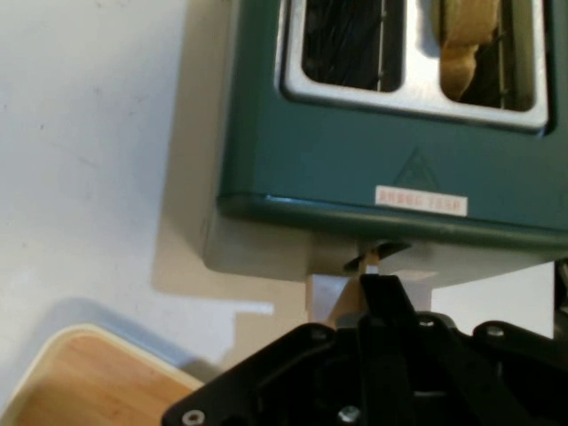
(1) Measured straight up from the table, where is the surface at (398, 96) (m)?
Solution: 0.158
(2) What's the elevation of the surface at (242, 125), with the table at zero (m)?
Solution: 0.153
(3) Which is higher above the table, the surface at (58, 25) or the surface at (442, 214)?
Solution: surface at (442, 214)
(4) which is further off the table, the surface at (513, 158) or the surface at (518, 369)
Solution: surface at (518, 369)
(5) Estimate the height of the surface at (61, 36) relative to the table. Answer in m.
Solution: 0.000
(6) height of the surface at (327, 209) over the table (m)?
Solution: 0.154
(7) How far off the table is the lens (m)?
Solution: 0.314
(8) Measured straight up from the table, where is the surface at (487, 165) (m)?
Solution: 0.157
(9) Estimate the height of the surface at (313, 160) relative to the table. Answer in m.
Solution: 0.156
